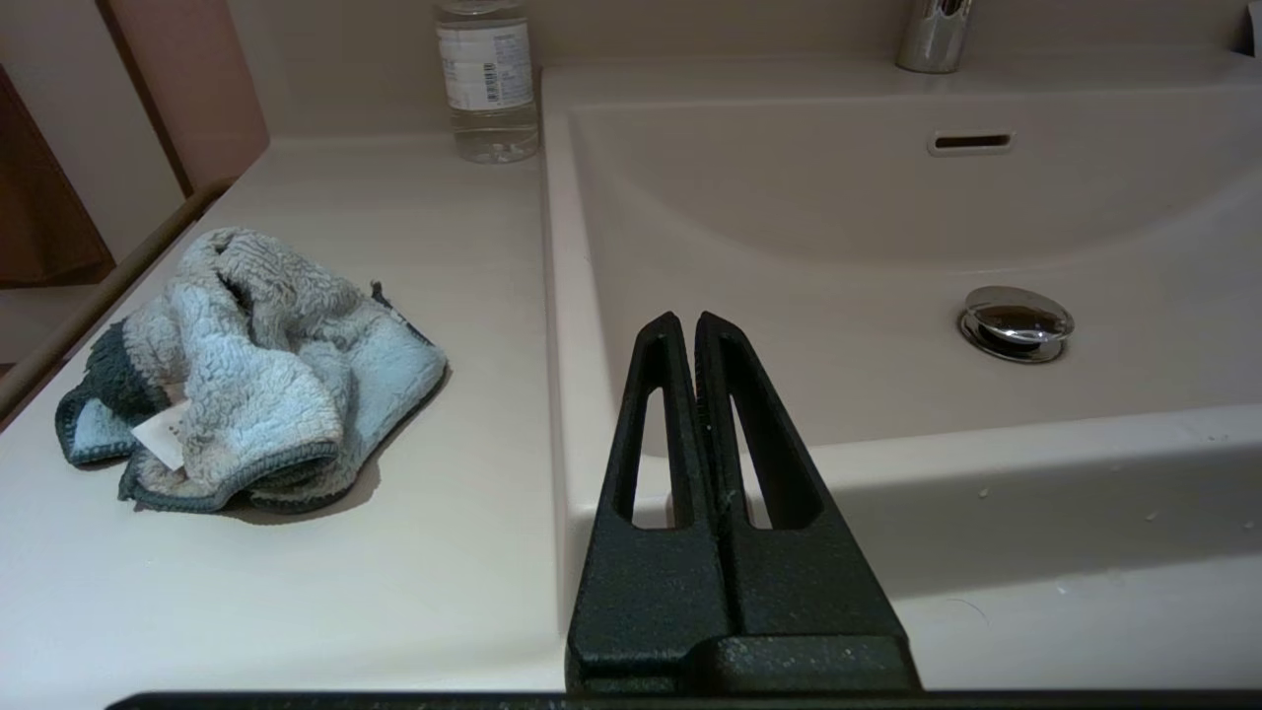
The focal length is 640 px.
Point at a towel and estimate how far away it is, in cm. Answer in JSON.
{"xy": [246, 375], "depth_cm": 20.9}
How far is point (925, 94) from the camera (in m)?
0.451
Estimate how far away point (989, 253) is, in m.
0.477
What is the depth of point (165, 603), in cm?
20.3
